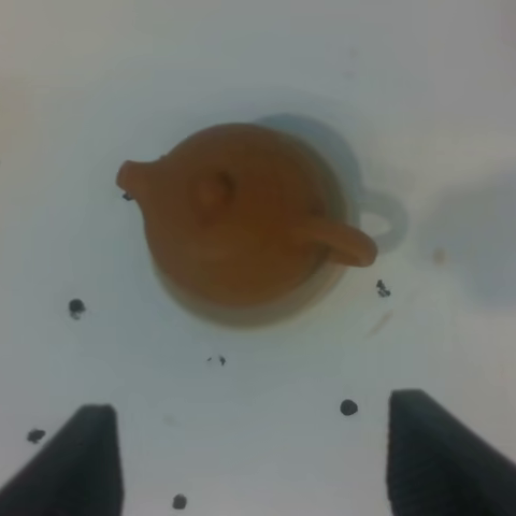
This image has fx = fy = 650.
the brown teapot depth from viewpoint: 27.6 centimetres.
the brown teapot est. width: 8.3 centimetres.
